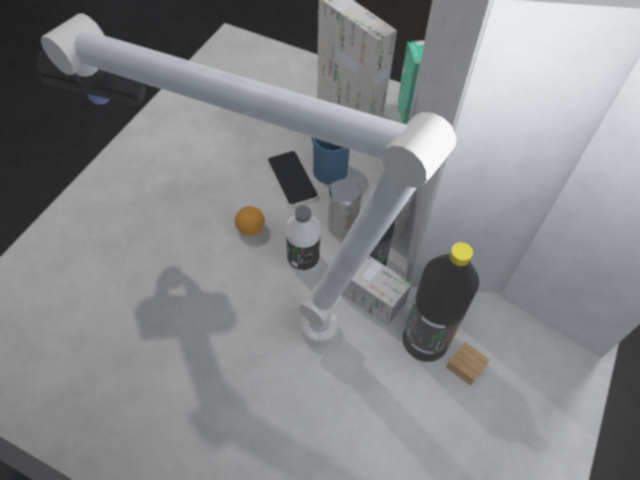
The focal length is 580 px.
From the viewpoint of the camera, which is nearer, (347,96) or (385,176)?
(385,176)

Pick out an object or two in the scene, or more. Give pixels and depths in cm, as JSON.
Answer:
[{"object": "bottle", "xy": [440, 304], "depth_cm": 89.0}]

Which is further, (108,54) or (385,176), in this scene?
(108,54)

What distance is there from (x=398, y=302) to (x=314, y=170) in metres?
0.389

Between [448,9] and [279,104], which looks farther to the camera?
[448,9]

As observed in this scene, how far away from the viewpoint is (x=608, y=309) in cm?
97.9

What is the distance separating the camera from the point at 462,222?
3.182 ft

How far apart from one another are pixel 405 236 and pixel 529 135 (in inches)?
18.38

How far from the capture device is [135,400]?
102.1cm

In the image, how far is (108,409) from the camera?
1011 mm

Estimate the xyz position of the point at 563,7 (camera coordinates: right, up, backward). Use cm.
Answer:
(26.6, 25.4, -63.2)

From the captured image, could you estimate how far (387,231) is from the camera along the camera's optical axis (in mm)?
1056

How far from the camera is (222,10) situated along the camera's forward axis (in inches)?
103.55

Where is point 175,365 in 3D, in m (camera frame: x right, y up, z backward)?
(-0.264, -0.229, -1.058)

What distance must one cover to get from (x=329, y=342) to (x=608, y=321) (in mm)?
489

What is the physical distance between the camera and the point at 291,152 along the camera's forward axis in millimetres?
1343

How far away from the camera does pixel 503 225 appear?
96.7 cm

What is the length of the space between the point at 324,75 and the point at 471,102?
646 millimetres
